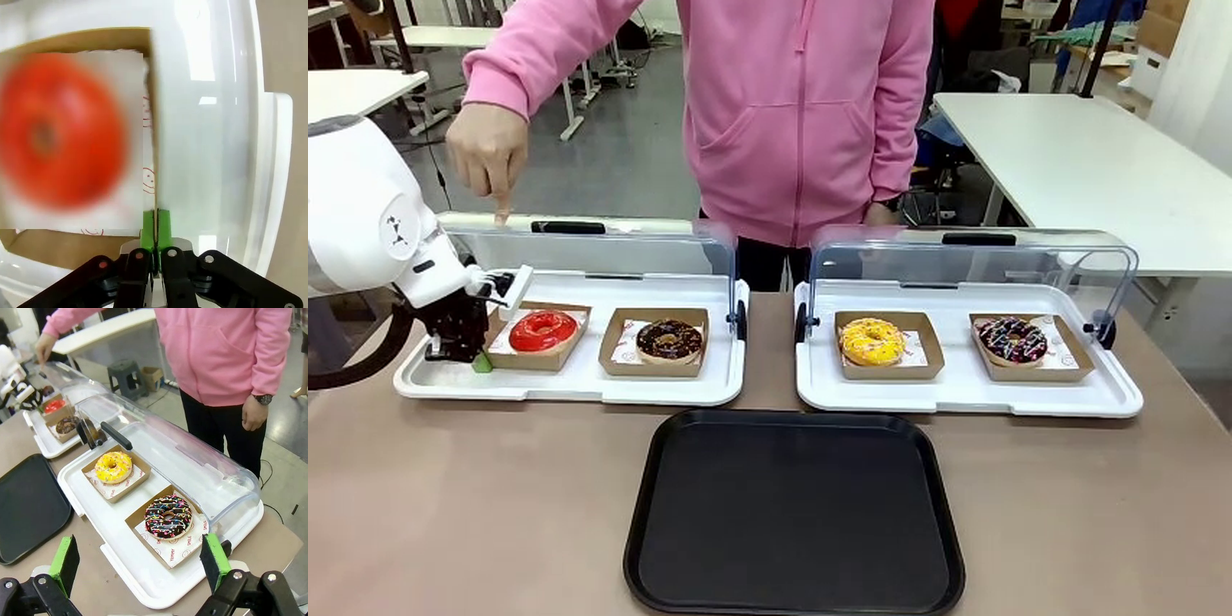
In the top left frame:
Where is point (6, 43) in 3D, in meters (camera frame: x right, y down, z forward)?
(-0.110, -0.085, 0.136)

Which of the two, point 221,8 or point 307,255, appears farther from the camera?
point 307,255

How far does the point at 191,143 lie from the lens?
0.452ft

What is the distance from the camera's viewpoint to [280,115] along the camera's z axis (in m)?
0.105

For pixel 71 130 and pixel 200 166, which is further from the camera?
pixel 200 166

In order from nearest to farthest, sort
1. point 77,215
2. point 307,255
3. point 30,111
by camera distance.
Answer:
1. point 30,111
2. point 77,215
3. point 307,255

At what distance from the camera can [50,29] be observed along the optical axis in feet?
0.428

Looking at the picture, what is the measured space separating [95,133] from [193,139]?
0.057m

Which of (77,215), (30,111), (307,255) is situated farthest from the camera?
(307,255)

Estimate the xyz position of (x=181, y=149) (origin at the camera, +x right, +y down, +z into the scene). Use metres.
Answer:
(0.016, -0.003, 0.140)

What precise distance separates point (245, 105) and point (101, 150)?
85 millimetres

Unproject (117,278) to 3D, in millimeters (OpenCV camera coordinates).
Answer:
(-15, 54, 90)

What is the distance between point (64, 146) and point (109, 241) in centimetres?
7.8

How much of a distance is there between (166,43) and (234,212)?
113mm

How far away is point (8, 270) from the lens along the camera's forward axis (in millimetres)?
196

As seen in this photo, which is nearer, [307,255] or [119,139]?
[119,139]

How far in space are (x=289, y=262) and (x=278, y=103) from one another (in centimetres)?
14.1

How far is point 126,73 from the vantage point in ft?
0.381

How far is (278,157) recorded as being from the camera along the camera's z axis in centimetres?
11.1

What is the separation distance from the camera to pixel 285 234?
15.4cm

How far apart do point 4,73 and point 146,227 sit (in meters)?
0.121

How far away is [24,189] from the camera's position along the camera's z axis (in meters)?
0.126

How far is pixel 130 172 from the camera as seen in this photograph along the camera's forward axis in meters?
0.131
